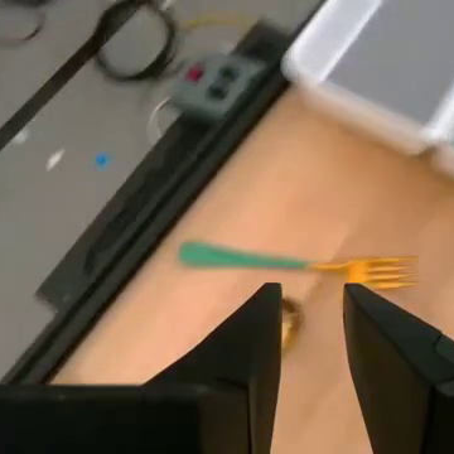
Input: pointing line of jaws within 4.2 centimetres of the green-handled fork at (303, 262)
Output: no
Input: How far forward along the gripper's pointing direction does the green-handled fork at (303, 262) sit relative to the gripper's fingertips? Use centimetres. No need to be exact. Don't use digits.
Output: seventeen centimetres
